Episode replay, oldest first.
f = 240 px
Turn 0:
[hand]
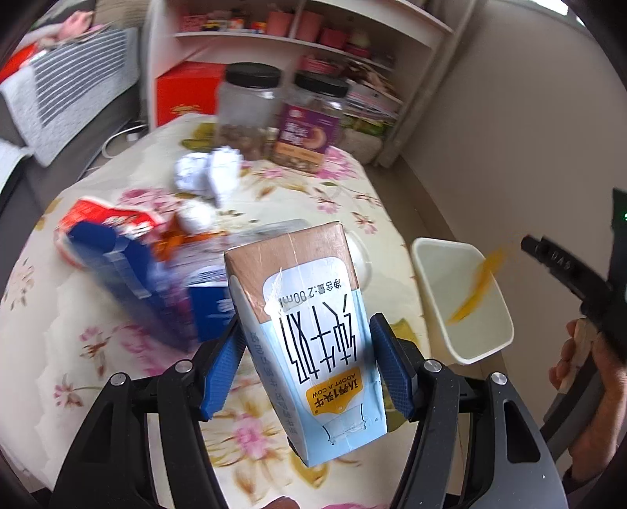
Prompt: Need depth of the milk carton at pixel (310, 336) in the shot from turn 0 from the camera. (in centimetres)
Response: approx. 8.9 cm

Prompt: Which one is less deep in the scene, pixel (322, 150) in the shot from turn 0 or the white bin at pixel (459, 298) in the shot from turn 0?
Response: pixel (322, 150) in the shot from turn 0

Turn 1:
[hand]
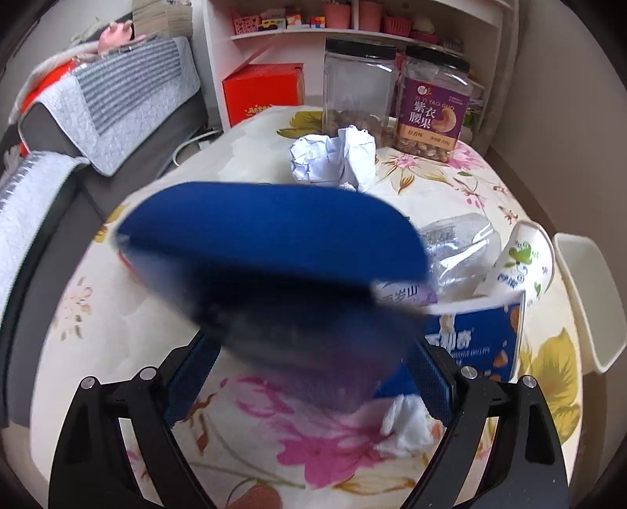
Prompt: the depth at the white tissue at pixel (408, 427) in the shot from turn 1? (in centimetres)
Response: approx. 10.0 cm

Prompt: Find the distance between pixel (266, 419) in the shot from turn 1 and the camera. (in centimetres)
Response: approx. 12.9 cm

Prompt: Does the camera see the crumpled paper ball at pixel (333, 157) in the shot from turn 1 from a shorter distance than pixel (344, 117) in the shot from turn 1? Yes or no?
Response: yes

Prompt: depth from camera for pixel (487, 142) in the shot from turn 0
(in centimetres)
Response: approx. 56.9 cm

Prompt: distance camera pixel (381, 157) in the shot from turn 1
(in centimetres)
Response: approx. 29.4 cm

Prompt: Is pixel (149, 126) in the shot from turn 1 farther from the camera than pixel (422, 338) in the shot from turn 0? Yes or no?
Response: yes

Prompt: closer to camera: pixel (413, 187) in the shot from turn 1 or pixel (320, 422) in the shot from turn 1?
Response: pixel (320, 422) in the shot from turn 1

